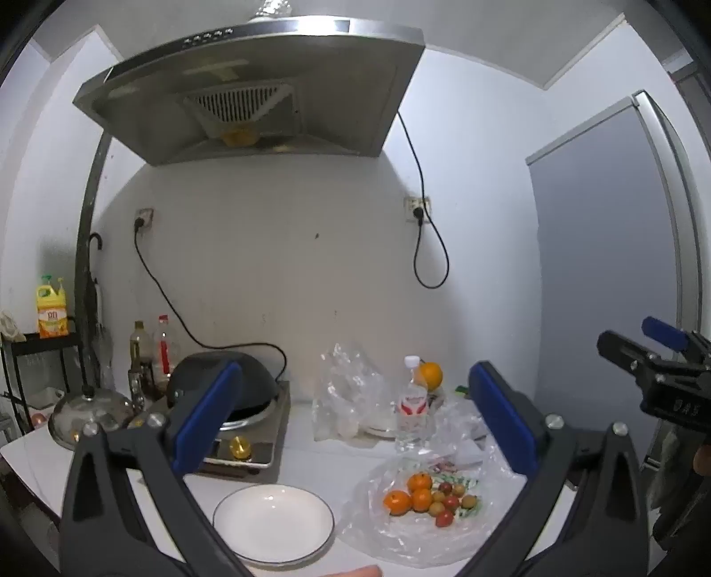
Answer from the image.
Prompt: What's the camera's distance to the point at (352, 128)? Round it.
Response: Somewhere near 72 centimeters.

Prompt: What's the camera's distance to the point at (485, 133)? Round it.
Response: Somewhere near 93 centimeters.

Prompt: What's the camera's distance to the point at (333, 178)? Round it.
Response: Somewhere near 86 centimeters.

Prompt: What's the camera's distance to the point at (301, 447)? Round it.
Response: Somewhere near 54 centimeters.

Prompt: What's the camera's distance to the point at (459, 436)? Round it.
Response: Somewhere near 44 centimeters.

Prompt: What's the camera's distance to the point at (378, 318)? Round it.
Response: Somewhere near 85 centimeters.

